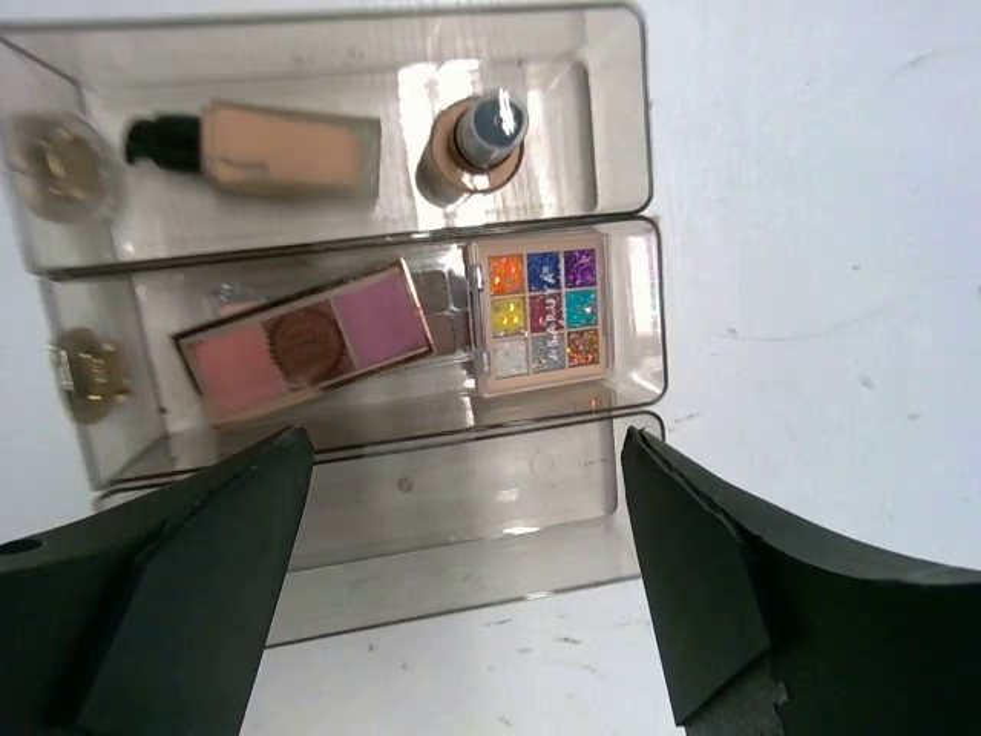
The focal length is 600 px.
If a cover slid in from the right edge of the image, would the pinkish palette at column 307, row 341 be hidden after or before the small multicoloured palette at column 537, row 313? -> After
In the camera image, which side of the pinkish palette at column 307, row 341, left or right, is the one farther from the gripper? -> Left
